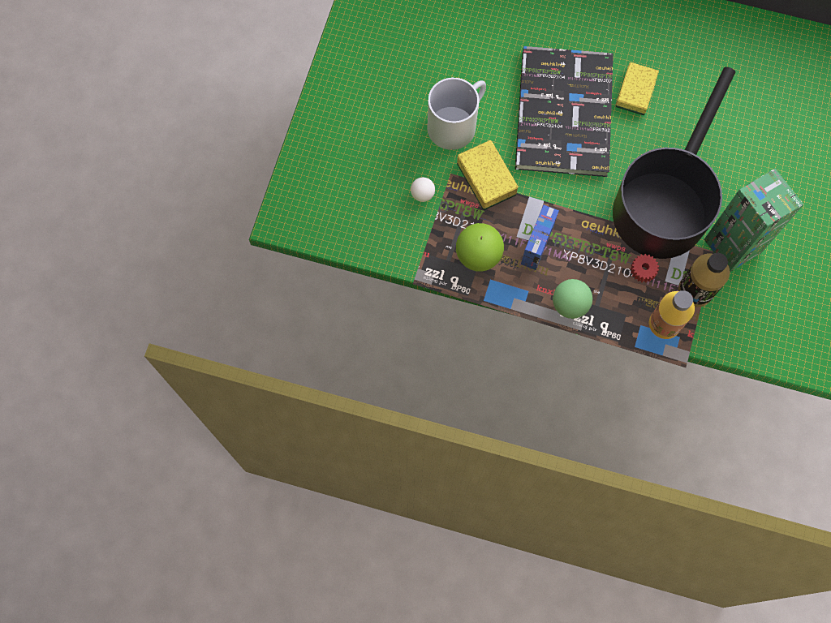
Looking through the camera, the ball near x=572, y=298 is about 1.75 m away.
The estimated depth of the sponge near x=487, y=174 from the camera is 1.86 m.
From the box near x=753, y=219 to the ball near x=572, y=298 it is 0.31 m.
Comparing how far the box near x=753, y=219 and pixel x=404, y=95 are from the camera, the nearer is the box near x=753, y=219.
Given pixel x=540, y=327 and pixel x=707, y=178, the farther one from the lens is pixel x=540, y=327.
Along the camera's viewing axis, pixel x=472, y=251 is 1.77 m out.
